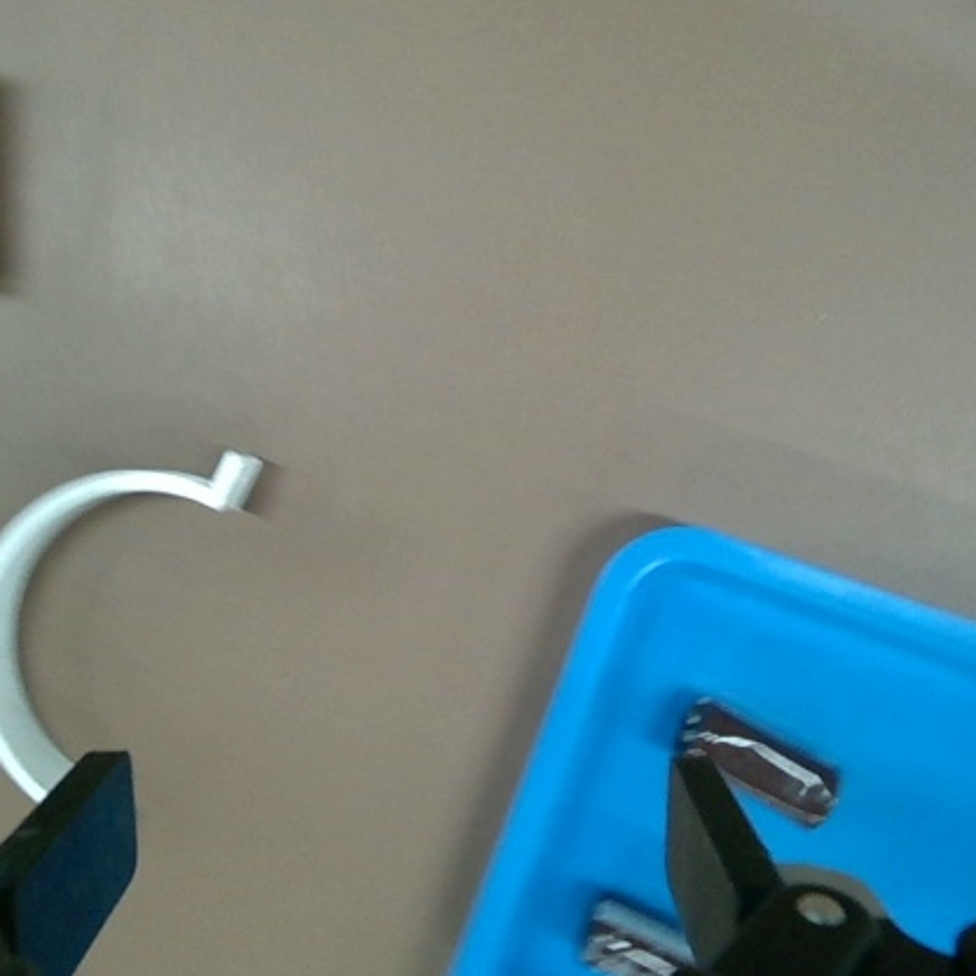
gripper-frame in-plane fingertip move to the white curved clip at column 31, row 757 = Left: 18 centimetres, down: 9 centimetres.
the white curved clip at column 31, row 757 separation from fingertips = 31 centimetres.
